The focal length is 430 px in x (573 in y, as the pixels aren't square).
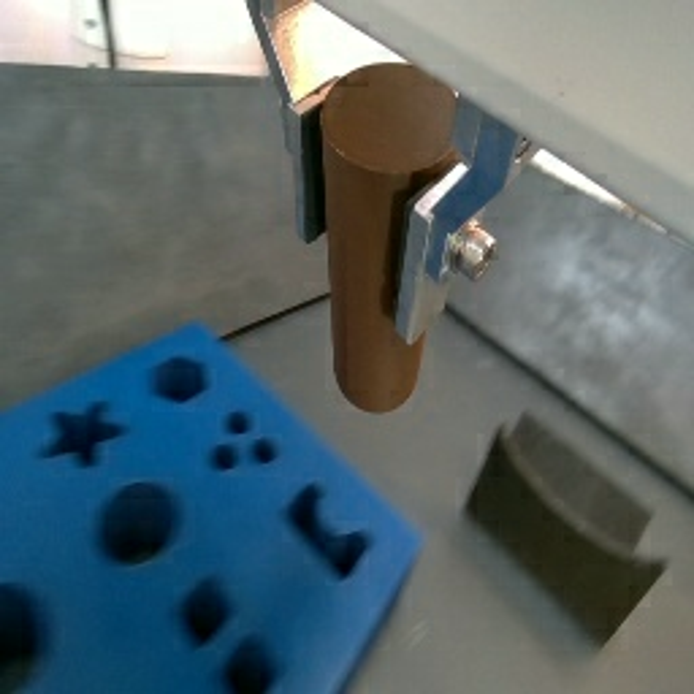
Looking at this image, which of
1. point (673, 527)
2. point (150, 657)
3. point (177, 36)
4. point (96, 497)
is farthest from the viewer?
point (177, 36)

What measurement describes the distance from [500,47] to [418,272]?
2.45 inches

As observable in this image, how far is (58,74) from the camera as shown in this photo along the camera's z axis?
0.35m

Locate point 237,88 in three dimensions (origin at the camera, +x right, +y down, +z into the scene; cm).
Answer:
(-11.3, -21.9, 47.0)

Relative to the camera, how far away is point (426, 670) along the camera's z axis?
269mm

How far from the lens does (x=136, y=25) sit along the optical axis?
0.50m

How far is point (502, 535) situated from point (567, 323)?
0.27m

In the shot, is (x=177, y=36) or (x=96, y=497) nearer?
(x=96, y=497)

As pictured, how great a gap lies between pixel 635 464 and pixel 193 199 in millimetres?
514

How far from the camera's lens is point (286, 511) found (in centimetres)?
26.5

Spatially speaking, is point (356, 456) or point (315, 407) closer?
point (356, 456)

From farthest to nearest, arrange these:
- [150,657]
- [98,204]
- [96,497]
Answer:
[98,204]
[96,497]
[150,657]

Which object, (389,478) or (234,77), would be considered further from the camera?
(234,77)

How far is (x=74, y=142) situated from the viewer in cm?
35.4

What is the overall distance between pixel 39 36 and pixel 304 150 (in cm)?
51.9

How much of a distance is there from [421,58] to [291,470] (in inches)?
9.17

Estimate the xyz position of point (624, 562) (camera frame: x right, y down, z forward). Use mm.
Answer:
(192, 107, 282)

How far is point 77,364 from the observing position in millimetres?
341

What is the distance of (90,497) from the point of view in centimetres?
23.7

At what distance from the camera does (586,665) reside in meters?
0.29

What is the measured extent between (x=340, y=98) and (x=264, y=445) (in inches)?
8.11

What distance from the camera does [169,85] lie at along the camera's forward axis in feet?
1.37

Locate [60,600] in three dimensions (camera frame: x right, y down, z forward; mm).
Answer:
(-133, 90, 201)
